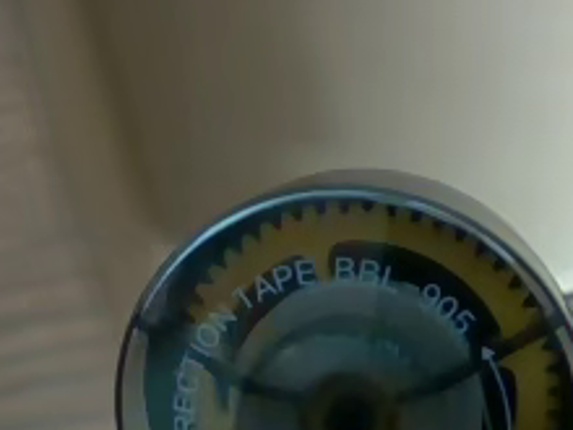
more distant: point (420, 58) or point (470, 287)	point (420, 58)
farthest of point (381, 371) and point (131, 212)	point (131, 212)
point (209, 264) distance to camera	9 centimeters
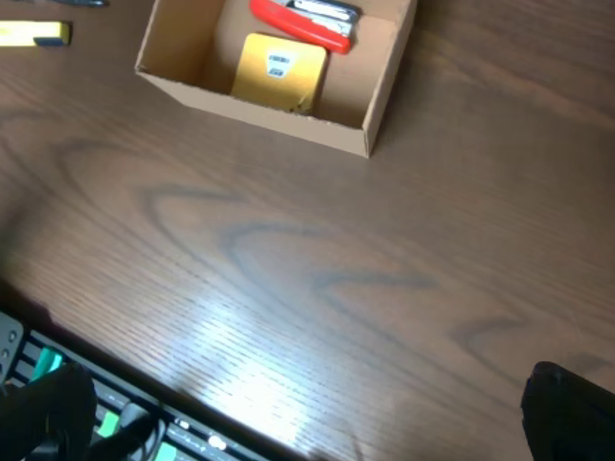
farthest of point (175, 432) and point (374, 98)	point (175, 432)
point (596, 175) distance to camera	39 centimeters
